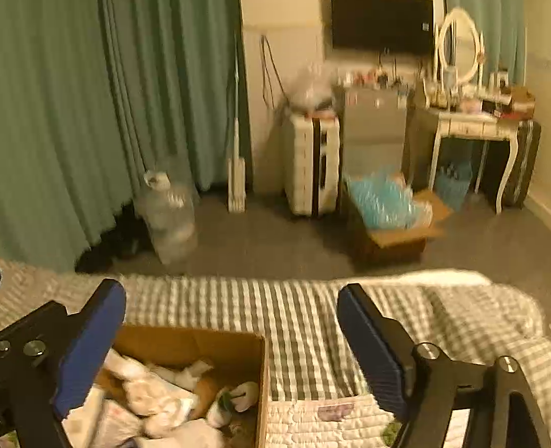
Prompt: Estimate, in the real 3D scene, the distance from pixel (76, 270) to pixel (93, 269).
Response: 0.1 m

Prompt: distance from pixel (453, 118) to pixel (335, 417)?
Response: 1.8 m

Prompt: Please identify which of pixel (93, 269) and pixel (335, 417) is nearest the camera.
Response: pixel (335, 417)

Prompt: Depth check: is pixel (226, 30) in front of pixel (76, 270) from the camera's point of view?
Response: no

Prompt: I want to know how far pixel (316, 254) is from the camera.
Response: 1.6 m

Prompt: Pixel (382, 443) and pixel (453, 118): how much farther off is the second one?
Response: 1.3 m

